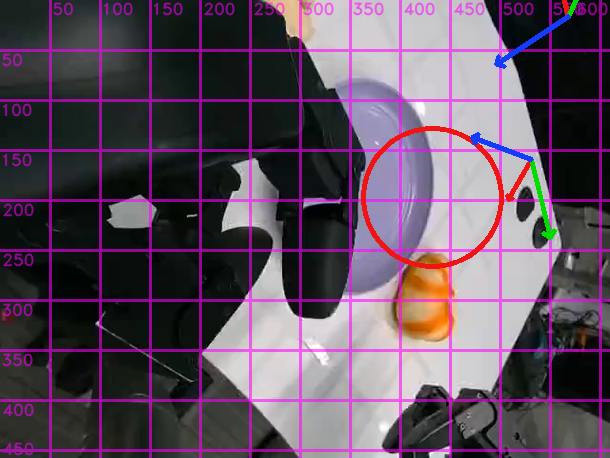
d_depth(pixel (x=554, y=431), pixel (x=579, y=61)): 1866 mm
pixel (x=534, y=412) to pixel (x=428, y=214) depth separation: 1952 mm
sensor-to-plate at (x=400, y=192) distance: 408 mm
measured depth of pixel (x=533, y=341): 1163 mm
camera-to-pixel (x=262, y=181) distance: 309 mm
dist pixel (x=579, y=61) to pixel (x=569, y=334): 1786 mm
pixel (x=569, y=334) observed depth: 1989 mm
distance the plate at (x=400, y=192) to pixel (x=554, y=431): 3051 mm
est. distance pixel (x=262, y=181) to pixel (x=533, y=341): 1192 mm
